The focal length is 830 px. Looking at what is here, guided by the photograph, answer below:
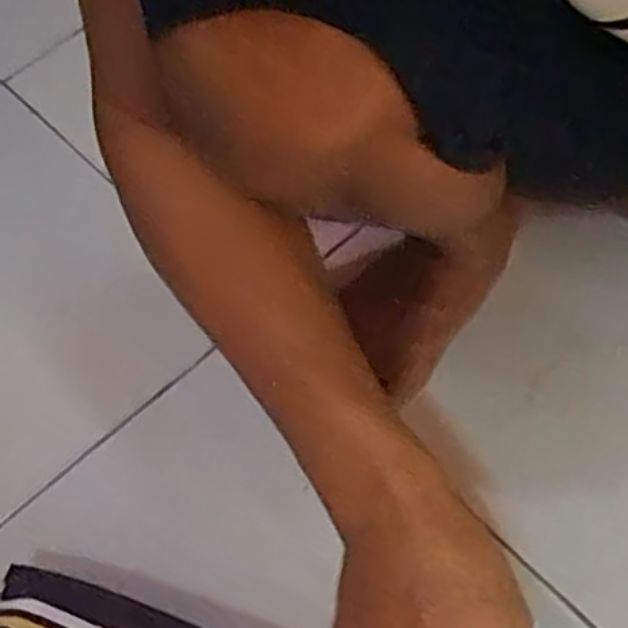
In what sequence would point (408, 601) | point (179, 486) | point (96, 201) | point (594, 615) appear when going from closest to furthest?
point (408, 601) < point (594, 615) < point (179, 486) < point (96, 201)

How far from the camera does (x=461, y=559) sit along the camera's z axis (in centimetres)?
35.1

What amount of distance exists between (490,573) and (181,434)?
1.046 ft

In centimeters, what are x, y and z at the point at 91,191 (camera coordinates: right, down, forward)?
(-24.9, -13.7, 92.1)

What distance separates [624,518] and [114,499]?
1.123 feet

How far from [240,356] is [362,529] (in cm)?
9.8

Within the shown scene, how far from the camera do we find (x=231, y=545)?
0.580 m

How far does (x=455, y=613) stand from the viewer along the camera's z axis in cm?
34.3

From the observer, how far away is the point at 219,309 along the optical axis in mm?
397

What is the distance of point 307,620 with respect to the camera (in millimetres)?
546

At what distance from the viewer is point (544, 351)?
0.608 m

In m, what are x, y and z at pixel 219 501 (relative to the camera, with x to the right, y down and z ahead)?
(-0.068, 0.134, 0.598)

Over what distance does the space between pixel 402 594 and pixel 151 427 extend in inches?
12.52

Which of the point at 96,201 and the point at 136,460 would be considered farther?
the point at 96,201

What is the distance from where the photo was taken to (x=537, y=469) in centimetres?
55.8

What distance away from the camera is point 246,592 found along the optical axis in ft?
1.837

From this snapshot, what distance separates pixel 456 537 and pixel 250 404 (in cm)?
30.0

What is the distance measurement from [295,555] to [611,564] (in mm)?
200

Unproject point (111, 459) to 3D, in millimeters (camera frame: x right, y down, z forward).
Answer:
(-148, 106, 608)

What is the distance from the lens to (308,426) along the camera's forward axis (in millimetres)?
377

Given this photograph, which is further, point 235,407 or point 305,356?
point 235,407

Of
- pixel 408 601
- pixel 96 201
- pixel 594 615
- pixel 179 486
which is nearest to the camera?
pixel 408 601

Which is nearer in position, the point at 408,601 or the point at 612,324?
the point at 408,601
